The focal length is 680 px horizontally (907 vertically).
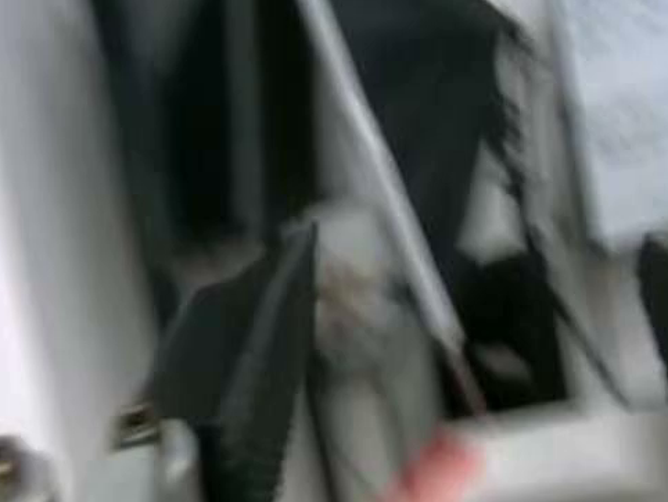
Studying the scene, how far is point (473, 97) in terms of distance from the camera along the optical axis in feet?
4.141

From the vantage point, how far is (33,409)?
0.811 m

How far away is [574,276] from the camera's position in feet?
7.940

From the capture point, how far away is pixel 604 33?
222.8 cm

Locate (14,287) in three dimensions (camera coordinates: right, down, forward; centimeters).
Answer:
(-36.1, 3.1, 81.7)

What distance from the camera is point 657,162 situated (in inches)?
87.70

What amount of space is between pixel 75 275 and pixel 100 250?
57mm

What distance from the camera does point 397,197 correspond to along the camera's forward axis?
1165 millimetres

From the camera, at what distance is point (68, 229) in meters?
0.866

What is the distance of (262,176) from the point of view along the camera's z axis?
95.3 centimetres

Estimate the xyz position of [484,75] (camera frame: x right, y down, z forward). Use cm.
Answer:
(29.6, -25.7, 126.5)

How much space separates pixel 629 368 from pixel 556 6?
1095 millimetres

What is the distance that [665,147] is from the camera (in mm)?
2217

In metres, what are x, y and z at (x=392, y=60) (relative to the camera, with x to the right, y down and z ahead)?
(0.116, -0.271, 1.250)

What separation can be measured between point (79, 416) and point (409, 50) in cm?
75.3
